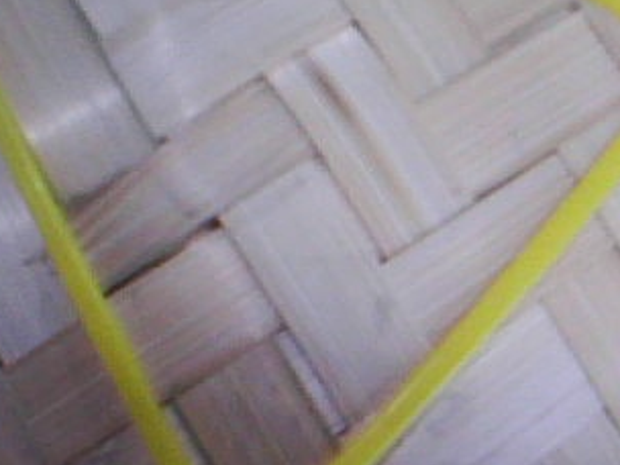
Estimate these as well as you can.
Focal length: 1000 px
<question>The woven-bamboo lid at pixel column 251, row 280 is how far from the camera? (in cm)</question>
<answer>12.7</answer>
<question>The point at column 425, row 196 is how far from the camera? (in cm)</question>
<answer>13.6</answer>
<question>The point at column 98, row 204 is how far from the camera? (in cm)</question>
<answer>12.7</answer>
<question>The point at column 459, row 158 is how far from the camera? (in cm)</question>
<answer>13.9</answer>
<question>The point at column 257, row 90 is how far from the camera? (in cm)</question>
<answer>13.6</answer>
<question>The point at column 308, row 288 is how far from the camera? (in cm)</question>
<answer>12.8</answer>
